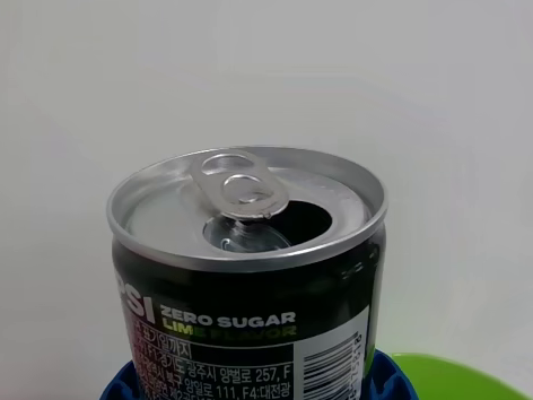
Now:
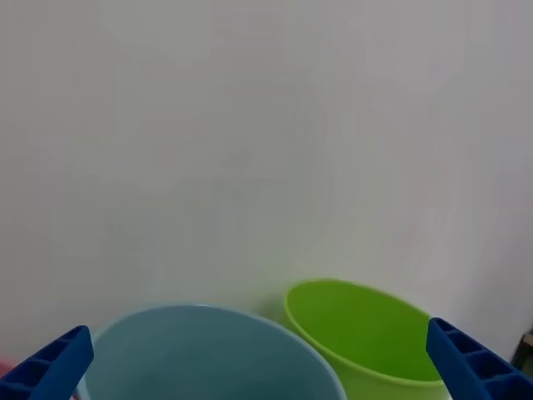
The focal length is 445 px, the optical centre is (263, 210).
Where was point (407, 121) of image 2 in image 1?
[504, 177]
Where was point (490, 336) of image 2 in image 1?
out of view
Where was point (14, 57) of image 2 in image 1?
[94, 138]
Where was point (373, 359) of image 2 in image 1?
out of view
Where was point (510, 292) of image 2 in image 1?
out of view
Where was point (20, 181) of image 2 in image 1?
[97, 254]
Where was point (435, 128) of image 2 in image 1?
out of view
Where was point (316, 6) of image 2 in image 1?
[395, 66]
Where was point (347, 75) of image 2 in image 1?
[431, 133]
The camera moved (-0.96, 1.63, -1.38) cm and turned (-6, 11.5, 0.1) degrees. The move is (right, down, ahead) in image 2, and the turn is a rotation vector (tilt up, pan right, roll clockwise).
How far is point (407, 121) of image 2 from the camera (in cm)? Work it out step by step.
Match in image 1: (504, 177)
Lens distortion: small
Corrected for the turn = (504, 177) rotated by (6, -11.5, -0.1) degrees = (401, 134)
Parallax in y = 134 - 121 = 13 px
Pixels from centre = 134 - 210 = -76 px
Depth = (focal length · move down - pixels from centre · move ahead) / parallax = (445 · 1.63 - (-76) · (-1.38)) / 13 = (725.35 - 104.88) / 13 = 620.47 / 13 = 47.7 cm
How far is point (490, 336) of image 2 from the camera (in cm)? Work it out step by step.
Match in image 1: out of view, so can't triangulate
Depth ≈ 103.8 cm
